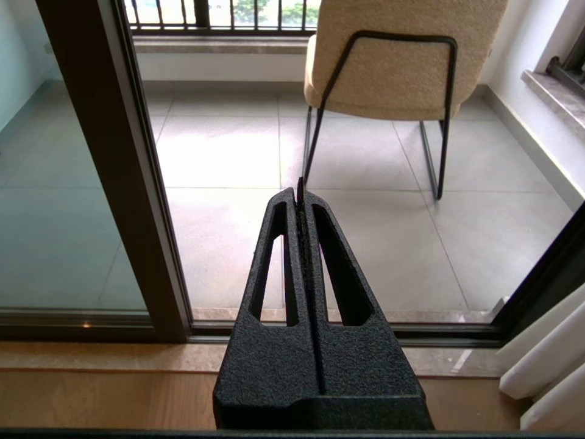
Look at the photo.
what depth is pixel (x=251, y=195) at
Answer: 1.666 m
Range to pixel (x=325, y=44)?
Answer: 1.305 m
How far off is pixel (x=72, y=344) from whoever took this picture?
Answer: 1.091 m
Pixel (x=576, y=392) — depth?
Answer: 0.781 m
Measure how far pixel (x=325, y=44) and pixel (x=72, y=344) are from each other.
Answer: 1.207 m
Estimate the true distance between pixel (x=576, y=392) and pixel (x=426, y=187).
Answer: 1.088 m
How far away does pixel (x=426, y=187) sit from the point where this was shot?
Answer: 1.764 m
How far back from the lens is pixel (x=8, y=419)?
Answer: 0.933 m
